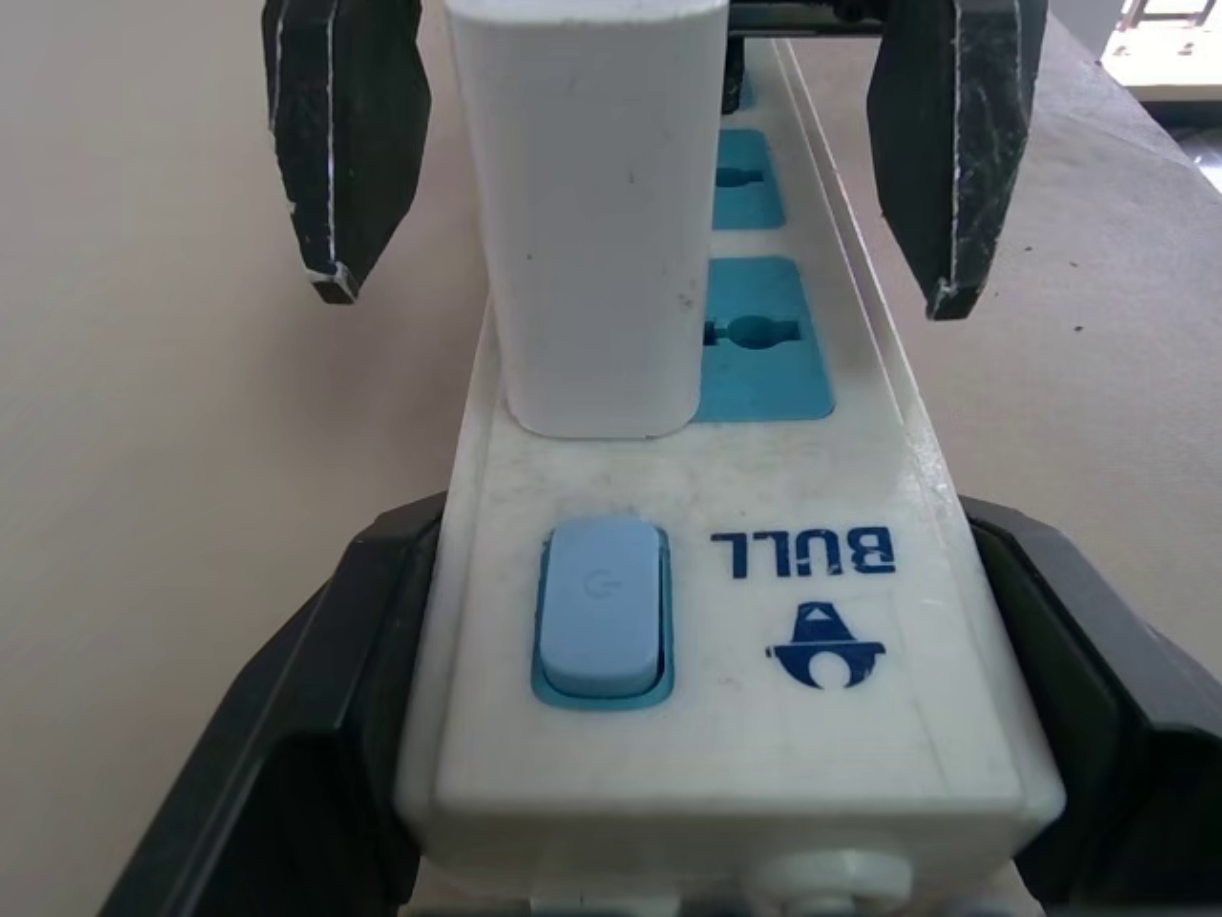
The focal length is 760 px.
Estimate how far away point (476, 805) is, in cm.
6.2
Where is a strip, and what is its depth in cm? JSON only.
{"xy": [841, 629], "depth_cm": 7.2}
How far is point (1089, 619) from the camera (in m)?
0.07
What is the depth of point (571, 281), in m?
0.08
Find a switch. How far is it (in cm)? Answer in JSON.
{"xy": [604, 614], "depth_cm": 7.1}
